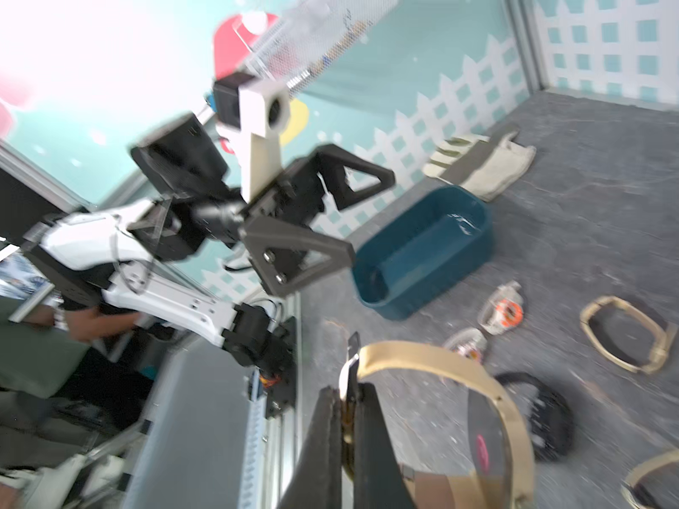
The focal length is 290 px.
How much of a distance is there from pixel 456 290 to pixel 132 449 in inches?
34.94

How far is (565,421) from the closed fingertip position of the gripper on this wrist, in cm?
29.3

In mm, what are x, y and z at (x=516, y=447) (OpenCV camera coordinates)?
(57, 58, 93)

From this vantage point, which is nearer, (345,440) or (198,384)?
(345,440)

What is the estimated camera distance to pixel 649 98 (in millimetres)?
468

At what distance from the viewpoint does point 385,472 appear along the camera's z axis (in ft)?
0.206

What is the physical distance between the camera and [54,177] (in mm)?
651

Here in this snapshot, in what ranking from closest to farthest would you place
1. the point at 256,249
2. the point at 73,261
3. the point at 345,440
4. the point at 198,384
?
the point at 345,440 < the point at 256,249 < the point at 73,261 < the point at 198,384

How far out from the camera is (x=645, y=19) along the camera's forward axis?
409mm

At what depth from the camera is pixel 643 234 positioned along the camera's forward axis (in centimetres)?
33.9

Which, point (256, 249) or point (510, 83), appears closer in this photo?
point (256, 249)

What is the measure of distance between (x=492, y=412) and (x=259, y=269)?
17.7 cm

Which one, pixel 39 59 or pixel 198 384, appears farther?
pixel 198 384

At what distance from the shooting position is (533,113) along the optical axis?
0.603m

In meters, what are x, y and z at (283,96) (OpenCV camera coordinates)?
(-0.042, -0.110, 0.209)

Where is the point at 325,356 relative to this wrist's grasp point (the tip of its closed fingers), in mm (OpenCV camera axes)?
(-28, 130, 446)

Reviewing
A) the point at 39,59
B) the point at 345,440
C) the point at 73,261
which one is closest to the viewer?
the point at 345,440

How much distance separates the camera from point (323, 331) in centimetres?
59.0

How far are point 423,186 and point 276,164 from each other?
0.514 m

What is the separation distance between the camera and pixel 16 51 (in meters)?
0.528

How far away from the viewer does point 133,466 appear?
71.0 cm

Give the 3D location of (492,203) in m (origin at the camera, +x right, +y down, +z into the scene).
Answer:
(0.282, -0.089, 0.517)

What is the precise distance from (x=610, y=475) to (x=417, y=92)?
66.8 cm

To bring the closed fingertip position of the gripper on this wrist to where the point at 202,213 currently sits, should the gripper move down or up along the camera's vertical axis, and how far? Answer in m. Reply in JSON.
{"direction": "up", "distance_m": 0.090}

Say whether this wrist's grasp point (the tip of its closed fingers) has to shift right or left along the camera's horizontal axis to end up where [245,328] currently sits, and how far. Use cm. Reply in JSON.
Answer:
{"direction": "left", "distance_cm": 16.8}

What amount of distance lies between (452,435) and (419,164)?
589mm

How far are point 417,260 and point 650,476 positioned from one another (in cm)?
36.5
